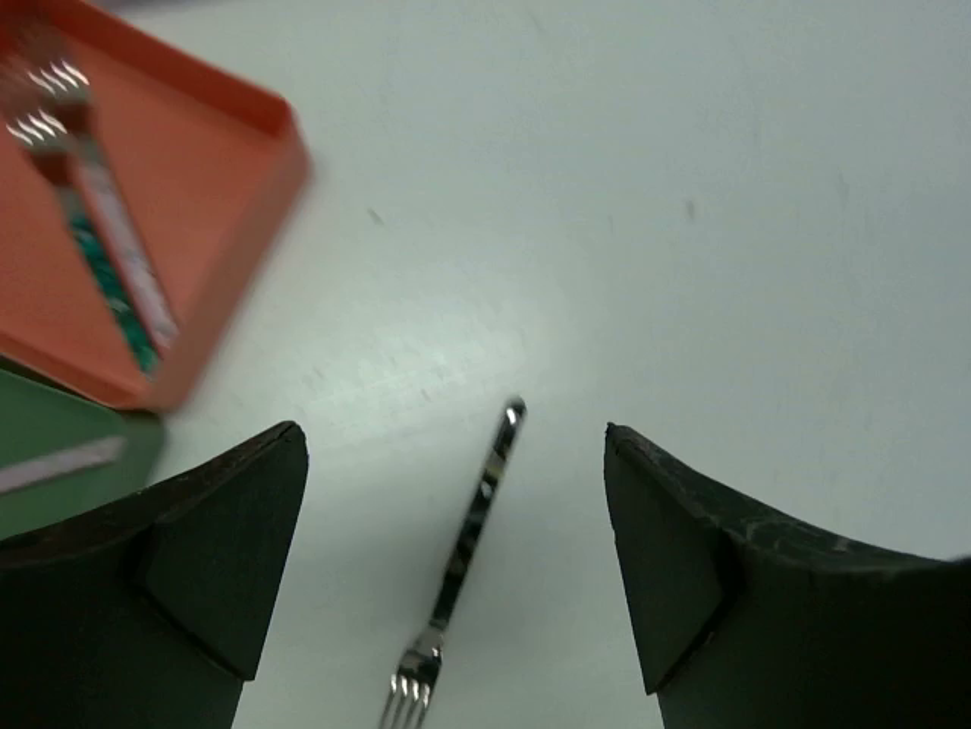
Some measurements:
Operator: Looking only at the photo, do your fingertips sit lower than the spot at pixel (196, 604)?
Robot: no
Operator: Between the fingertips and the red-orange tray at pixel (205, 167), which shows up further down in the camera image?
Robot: the fingertips
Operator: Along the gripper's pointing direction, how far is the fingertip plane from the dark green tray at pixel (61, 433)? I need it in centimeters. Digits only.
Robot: 10.4
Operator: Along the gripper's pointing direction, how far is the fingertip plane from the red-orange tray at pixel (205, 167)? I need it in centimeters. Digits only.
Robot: 25.0
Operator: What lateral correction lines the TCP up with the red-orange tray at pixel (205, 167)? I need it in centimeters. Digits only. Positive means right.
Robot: -16.5
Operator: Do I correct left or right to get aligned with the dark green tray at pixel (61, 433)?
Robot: left
